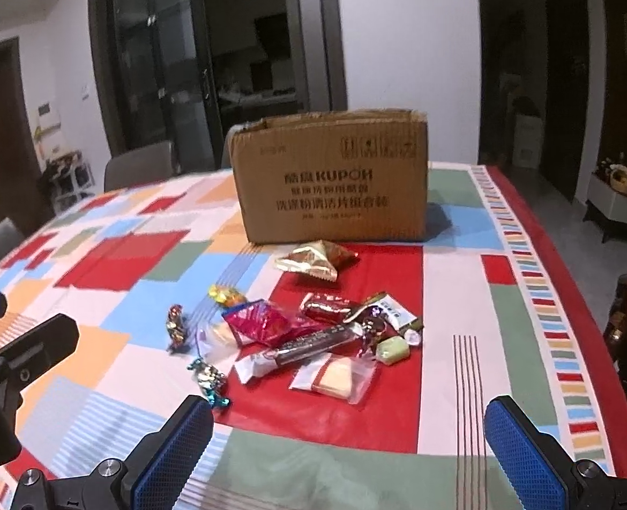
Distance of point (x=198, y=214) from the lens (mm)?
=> About 602 mm.
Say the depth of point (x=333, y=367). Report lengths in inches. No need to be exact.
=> Depth: 9 in.
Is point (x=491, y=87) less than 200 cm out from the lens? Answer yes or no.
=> no
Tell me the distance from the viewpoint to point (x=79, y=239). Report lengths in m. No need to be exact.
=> Looks like 0.66 m.
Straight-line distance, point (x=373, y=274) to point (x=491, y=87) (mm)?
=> Straight line: 3774 mm.
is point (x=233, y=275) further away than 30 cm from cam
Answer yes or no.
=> yes
